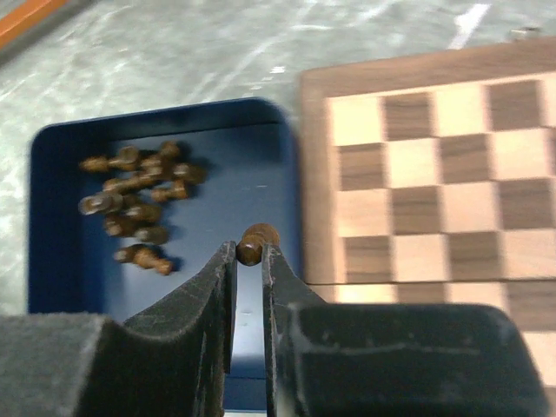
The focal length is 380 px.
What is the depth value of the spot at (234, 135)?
about 28.4 centimetres
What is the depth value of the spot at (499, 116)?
about 23.0 centimetres
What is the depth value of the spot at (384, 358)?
about 3.2 centimetres
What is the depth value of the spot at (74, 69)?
about 32.0 centimetres
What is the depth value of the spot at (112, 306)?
about 29.5 centimetres
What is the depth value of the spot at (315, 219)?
about 24.5 centimetres
